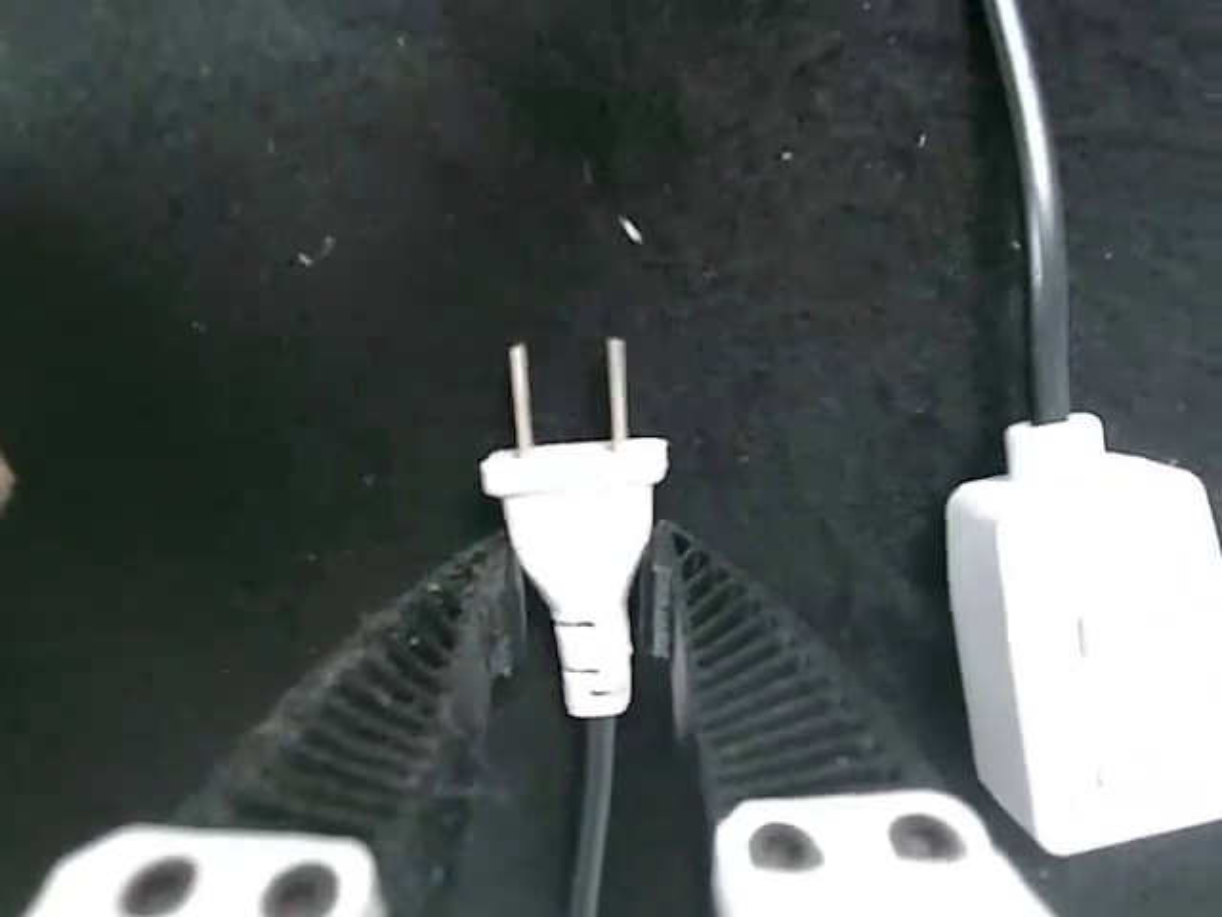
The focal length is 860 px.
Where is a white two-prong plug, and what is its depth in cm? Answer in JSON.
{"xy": [575, 497], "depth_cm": 11.6}
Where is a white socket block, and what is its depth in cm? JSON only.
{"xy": [1083, 558], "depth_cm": 10.9}
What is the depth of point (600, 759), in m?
0.128
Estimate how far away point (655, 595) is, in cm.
11.2
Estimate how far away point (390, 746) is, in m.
0.088
